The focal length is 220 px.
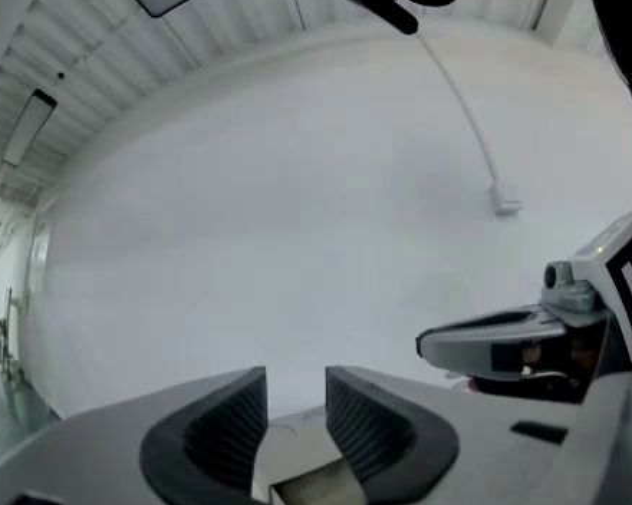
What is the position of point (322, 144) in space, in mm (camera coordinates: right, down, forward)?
(26, -390, 740)

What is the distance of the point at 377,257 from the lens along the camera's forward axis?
0.604 m

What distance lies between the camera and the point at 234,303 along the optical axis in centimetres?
65.3

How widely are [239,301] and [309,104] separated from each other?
2.686 ft

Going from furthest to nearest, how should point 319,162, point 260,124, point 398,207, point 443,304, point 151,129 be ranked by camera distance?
point 151,129 > point 260,124 > point 319,162 > point 398,207 > point 443,304

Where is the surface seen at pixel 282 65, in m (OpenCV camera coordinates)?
(-0.158, -0.974, 0.923)

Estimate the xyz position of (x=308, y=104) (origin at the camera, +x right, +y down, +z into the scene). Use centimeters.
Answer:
(-2.5, -61.7, 80.6)

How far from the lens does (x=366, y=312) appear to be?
0.571 metres

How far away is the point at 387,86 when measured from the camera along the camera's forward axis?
749 mm

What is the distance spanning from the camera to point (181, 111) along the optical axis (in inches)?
39.98

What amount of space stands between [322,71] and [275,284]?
0.977 meters

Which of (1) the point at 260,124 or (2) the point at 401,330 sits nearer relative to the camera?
(2) the point at 401,330

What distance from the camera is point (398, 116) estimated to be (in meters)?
0.705

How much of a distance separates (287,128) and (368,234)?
0.539 m

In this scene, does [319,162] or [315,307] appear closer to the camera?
[315,307]

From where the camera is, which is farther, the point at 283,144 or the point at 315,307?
the point at 283,144

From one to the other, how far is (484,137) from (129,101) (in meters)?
2.337

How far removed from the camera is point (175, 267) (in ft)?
2.419

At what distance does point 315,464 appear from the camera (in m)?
0.256

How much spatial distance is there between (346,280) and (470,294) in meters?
0.349

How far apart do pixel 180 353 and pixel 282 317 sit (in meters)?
0.421

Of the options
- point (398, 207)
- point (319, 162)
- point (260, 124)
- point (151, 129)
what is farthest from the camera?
point (151, 129)

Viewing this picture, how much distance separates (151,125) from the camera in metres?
1.064
